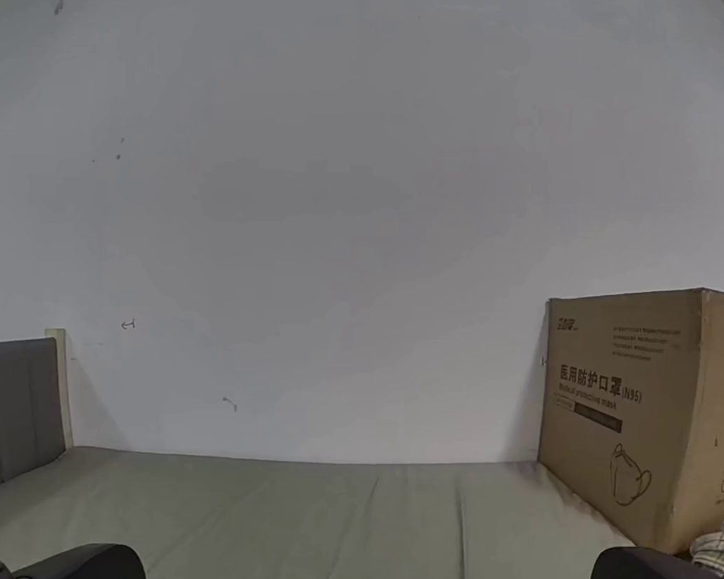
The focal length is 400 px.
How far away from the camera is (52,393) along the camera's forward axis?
97.0cm

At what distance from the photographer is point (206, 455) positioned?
106.0cm

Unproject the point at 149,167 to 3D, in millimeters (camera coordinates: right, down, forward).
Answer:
(-656, -404, 1123)

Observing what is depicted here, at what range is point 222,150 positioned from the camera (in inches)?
44.34

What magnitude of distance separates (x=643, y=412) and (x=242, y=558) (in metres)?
0.802

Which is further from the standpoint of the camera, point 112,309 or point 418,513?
point 112,309

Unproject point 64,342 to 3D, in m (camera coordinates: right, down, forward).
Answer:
(-0.971, 0.129, 1.070)

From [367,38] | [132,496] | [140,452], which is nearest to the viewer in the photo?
[132,496]

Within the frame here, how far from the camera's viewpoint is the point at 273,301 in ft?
3.595

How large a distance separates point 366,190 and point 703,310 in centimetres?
87.2

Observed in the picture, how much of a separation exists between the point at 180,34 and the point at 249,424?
1340 mm

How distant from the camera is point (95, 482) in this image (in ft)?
2.529

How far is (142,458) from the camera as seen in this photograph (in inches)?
39.05

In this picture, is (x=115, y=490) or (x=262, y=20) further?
(x=262, y=20)

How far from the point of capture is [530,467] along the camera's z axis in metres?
1.006

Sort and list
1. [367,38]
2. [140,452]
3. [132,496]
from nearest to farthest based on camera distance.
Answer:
[132,496] → [140,452] → [367,38]

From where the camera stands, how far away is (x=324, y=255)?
110.6cm

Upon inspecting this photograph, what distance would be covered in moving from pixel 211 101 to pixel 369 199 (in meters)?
0.601

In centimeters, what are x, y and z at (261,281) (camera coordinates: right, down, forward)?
(-27.8, -2.6, 109.9)

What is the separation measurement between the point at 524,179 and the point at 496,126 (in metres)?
0.184

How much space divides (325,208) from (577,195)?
76.3 cm

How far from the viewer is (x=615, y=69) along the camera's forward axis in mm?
1147
